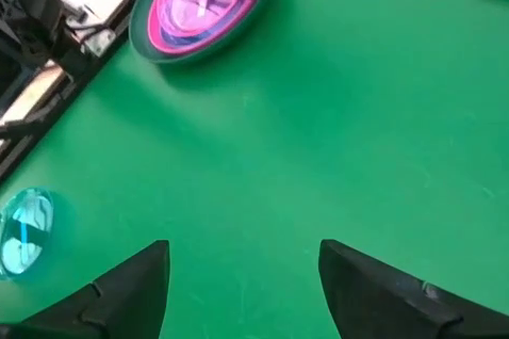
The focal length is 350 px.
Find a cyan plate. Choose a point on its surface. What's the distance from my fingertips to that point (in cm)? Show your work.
Where the fingertips would meet: at (243, 253), depth ≈ 10.9 cm
Cyan plate: at (25, 231), depth ≈ 55.4 cm
Forward = object depth - fingertip depth = 55.4 - 10.9 = 44.5 cm
Right of the fingertips ≈ -31.1 cm
Down from the fingertips ≈ 4.2 cm
Distance = √(forward² + right² + down²) = √(44.5² + (-31.1)² + 4.2²) = 54.5 cm
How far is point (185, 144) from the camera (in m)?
0.46
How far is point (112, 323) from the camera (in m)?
0.06
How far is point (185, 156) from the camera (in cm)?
45.1
